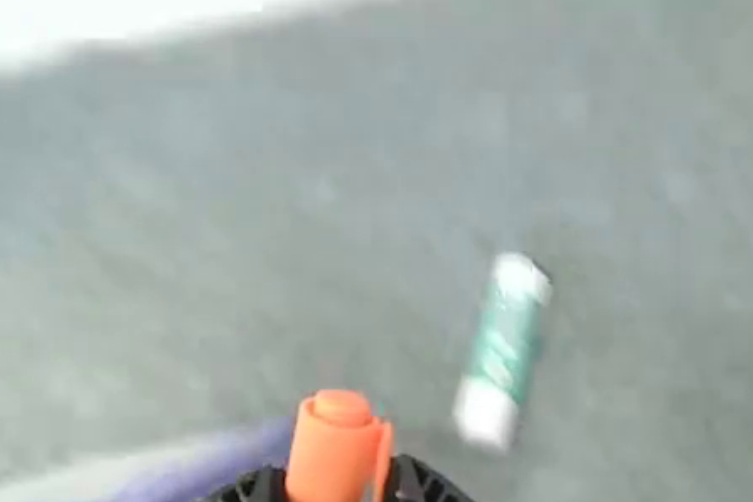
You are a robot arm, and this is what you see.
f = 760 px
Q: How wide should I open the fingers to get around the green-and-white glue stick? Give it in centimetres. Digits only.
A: 2.9
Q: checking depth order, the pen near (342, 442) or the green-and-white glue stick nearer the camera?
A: pen
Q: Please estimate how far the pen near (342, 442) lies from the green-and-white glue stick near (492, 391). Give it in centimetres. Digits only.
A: 23.3
